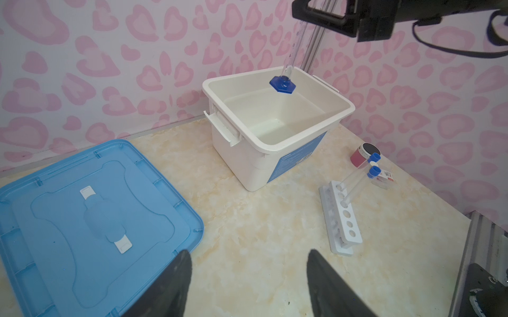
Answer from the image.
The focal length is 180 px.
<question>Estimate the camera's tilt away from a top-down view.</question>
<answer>44 degrees</answer>
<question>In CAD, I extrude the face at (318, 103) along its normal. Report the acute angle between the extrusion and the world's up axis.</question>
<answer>81 degrees</answer>
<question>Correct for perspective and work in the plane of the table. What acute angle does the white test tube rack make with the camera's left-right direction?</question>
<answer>90 degrees</answer>
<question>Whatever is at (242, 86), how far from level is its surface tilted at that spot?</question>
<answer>87 degrees</answer>
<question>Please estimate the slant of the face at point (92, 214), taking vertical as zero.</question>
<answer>90 degrees</answer>
